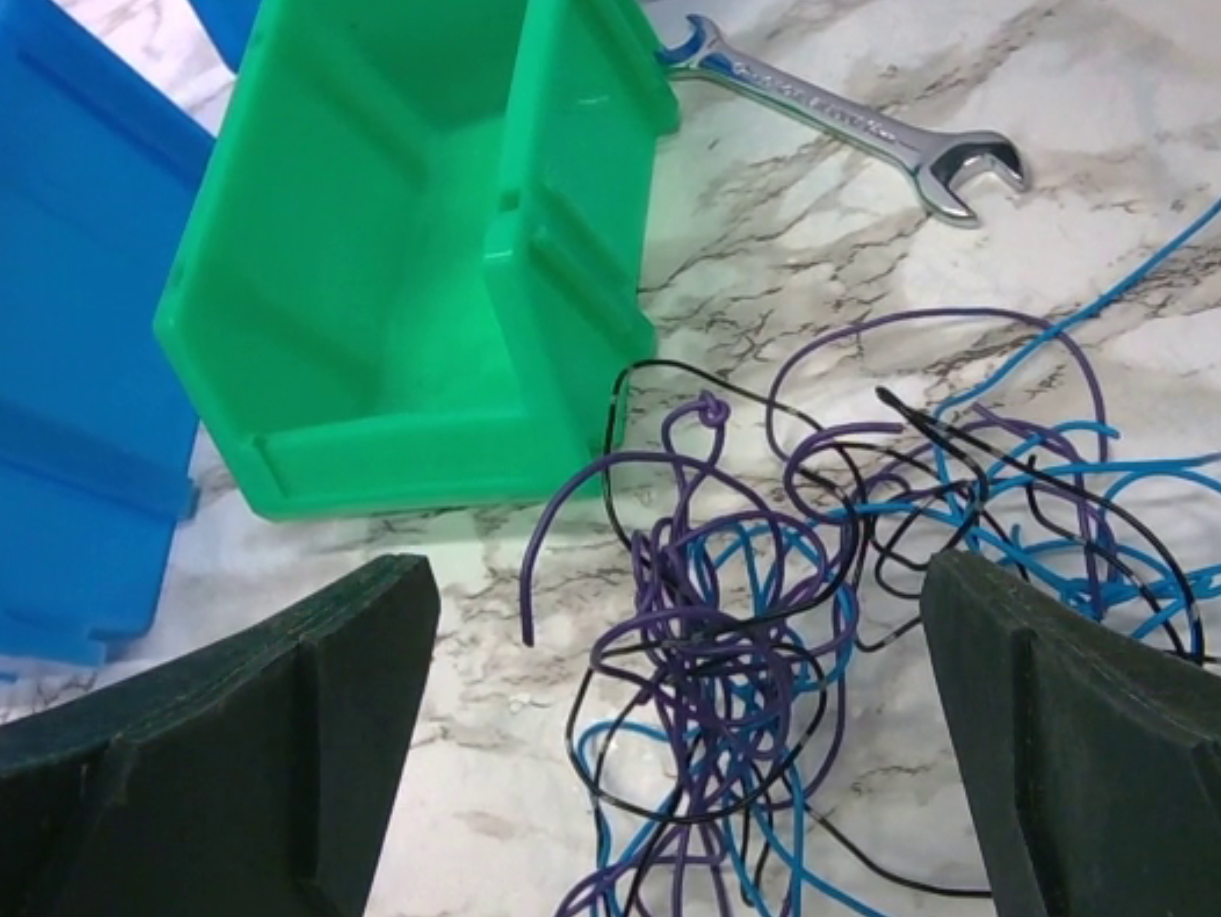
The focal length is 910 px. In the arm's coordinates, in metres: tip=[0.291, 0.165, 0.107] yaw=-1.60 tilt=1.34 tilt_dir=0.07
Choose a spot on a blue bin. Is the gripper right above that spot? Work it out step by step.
Blue bin: at (87, 163)
Where the gripper would land: (802, 665)
Gap right in the image: about -0.238 m
Gap up in the image: about 0.187 m
Image right, in the arm's axes = (cos(yaw), sin(yaw)) = (cos(-1.60), sin(-1.60)) = (-0.029, -1.000)
Image up, in the arm's axes = (-sin(yaw), cos(yaw)) = (1.000, -0.029)
Move = gap right * image right + gap up * image up = -0.238 * (-0.029, -1.000) + 0.187 * (1.000, -0.029) = (0.194, 0.233) m
Target = tip + move = (0.291, 0.165) + (0.194, 0.233) = (0.485, 0.398) m
Length of the move = sqrt(0.194^2 + 0.233^2) = 0.303 m
Lined up (within 0.02 m)? 0.303 >= 0.02, so no
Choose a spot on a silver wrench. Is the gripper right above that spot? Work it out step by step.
Silver wrench: at (943, 161)
Where the gripper would land: (802, 665)
Gap right in the image: about 0.046 m
Gap up in the image: about 0.145 m
Image right, in the arm's axes = (cos(yaw), sin(yaw)) = (cos(-1.60), sin(-1.60)) = (-0.029, -1.000)
Image up, in the arm's axes = (-sin(yaw), cos(yaw)) = (1.000, -0.029)
Move = gap right * image right + gap up * image up = 0.046 * (-0.029, -1.000) + 0.145 * (1.000, -0.029) = (0.144, -0.050) m
Target = tip + move = (0.291, 0.165) + (0.144, -0.050) = (0.435, 0.115) m
Length of the move = sqrt(0.144^2 + (-0.050)^2) = 0.152 m
Lined up (within 0.02 m)? 0.152 >= 0.02, so no
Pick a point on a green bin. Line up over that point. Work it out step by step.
Green bin: at (400, 319)
Where the gripper would land: (802, 665)
Gap right in the image: about -0.149 m
Gap up in the image: about 0.142 m
Image right, in the arm's axes = (cos(yaw), sin(yaw)) = (cos(-1.60), sin(-1.60)) = (-0.029, -1.000)
Image up, in the arm's axes = (-sin(yaw), cos(yaw)) = (1.000, -0.029)
Move = gap right * image right + gap up * image up = -0.149 * (-0.029, -1.000) + 0.142 * (1.000, -0.029) = (0.146, 0.145) m
Target = tip + move = (0.291, 0.165) + (0.146, 0.145) = (0.437, 0.310) m
Length of the move = sqrt(0.146^2 + 0.145^2) = 0.206 m
Lined up before moving (within 0.02 m)? 0.206 >= 0.02, so no
